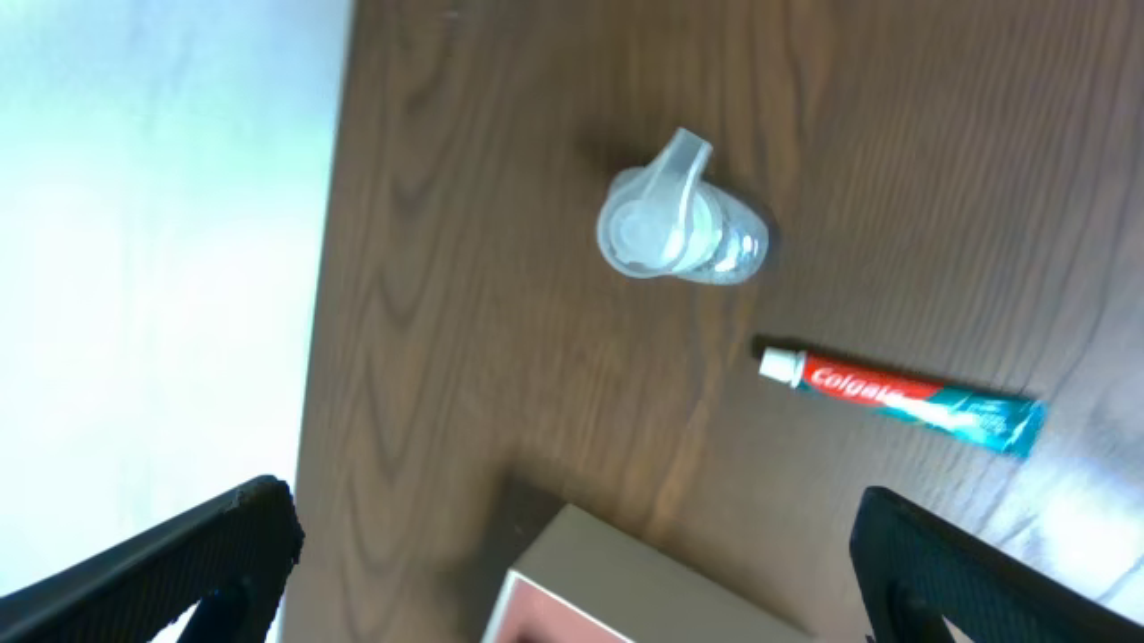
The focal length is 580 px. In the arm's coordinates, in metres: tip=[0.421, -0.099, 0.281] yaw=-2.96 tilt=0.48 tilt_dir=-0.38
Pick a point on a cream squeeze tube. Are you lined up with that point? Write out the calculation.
Cream squeeze tube: at (994, 420)
Spot straight below the gripper: (759, 298)
Offset right in the image ≈ 0.128 m
Offset up in the image ≈ -0.057 m
Image right, in the arm's axes = (cos(yaw), sin(yaw)) = (cos(-2.96), sin(-2.96)) = (-0.984, -0.181)
Image up, in the arm's axes = (-sin(yaw), cos(yaw)) = (0.181, -0.984)
Move = offset right × image right + offset up × image up = 0.128 × (-0.984, -0.181) + (-0.057) × (0.181, -0.984) = (-0.136, 0.033) m
New position = tip + move = (0.421, -0.099) + (-0.136, 0.033) = (0.285, -0.066) m
Length of the move = √((-0.136)² + 0.033²) = 0.140 m
Lined up (within 0.02 m)? 0.140 ≥ 0.02, so no
